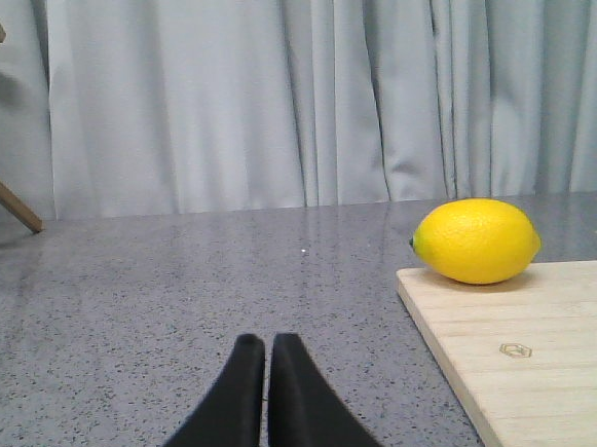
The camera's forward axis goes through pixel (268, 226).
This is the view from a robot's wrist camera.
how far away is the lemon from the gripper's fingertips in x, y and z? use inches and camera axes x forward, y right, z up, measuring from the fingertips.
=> (9.8, 5.8, 0.9)
